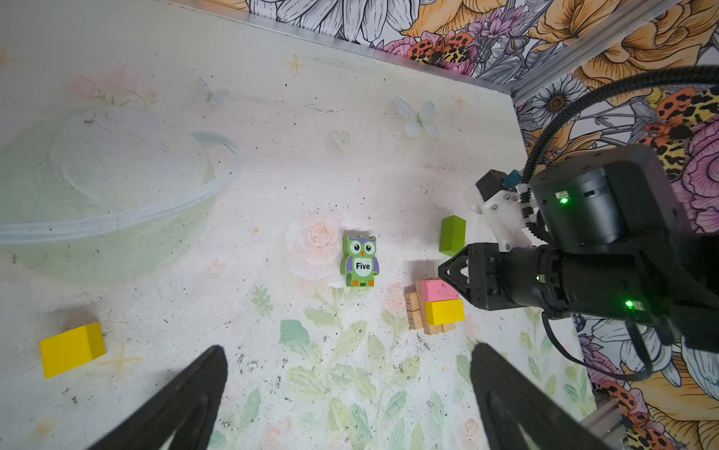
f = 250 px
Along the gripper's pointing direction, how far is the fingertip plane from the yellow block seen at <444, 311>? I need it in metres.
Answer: 0.21
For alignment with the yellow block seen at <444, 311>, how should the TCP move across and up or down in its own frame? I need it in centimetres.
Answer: 14 right; 19 down
